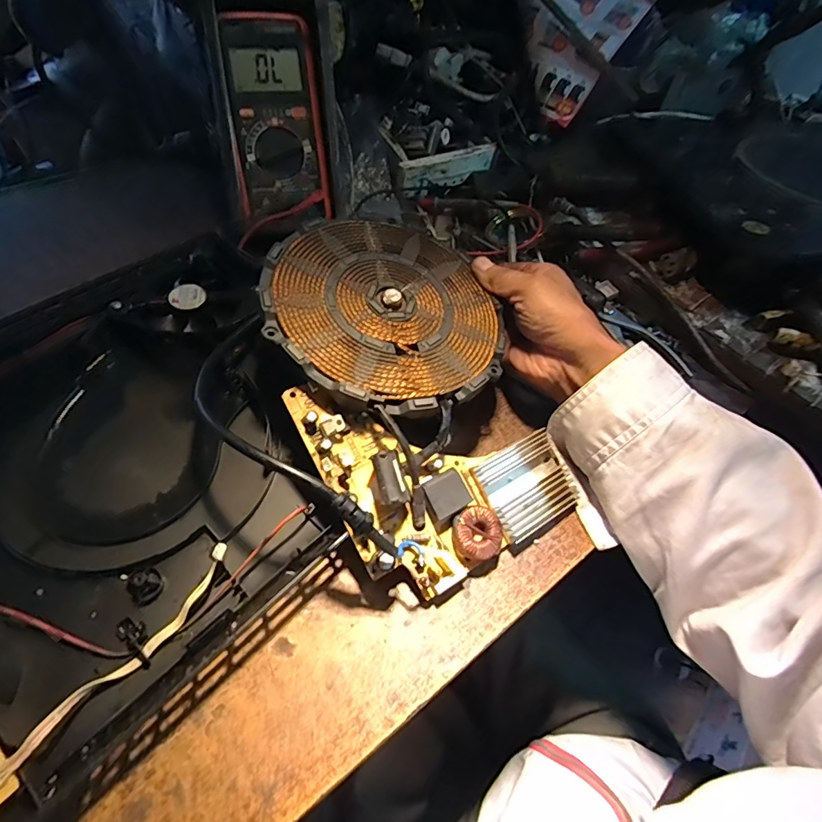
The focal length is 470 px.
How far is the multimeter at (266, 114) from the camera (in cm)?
44.2
